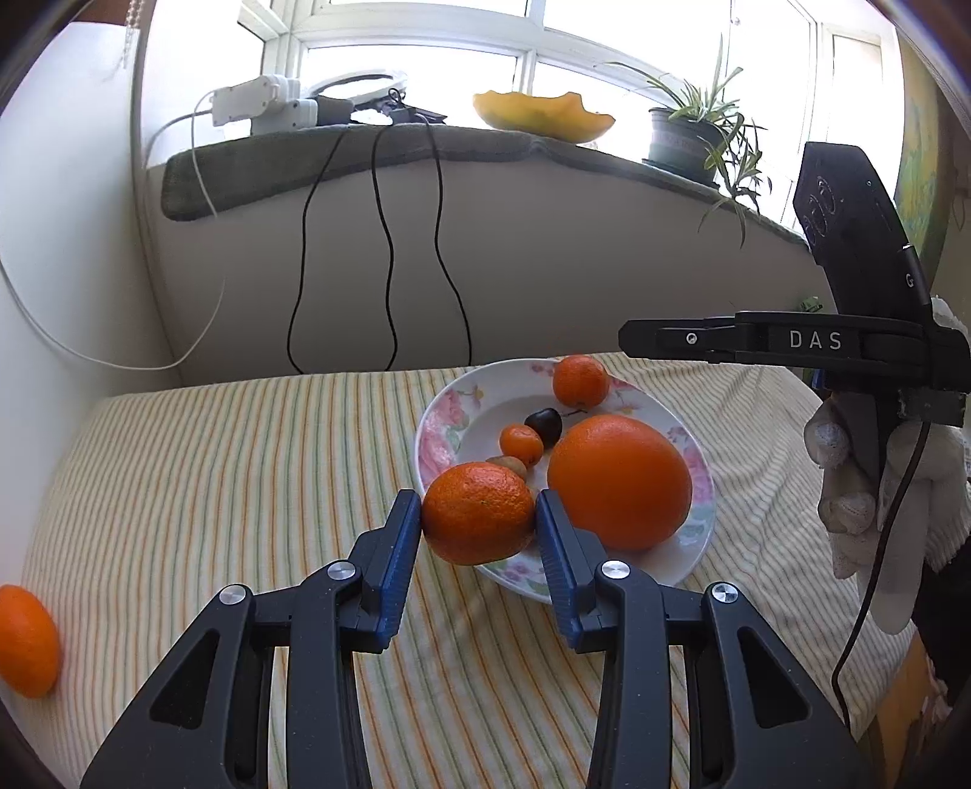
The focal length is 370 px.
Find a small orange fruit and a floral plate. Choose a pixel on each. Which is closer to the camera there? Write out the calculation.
Small orange fruit: at (477, 510), depth ~ 10.9 cm
Floral plate: at (460, 425), depth ~ 22.0 cm
Compare the depths: 10.9 < 22.0
Answer: small orange fruit
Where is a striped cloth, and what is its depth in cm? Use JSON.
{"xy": [180, 494], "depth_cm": 17.3}
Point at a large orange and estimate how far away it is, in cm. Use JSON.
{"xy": [622, 480], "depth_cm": 15.2}
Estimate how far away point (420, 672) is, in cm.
13.1
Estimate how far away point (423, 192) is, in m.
0.336
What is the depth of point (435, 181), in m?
0.334
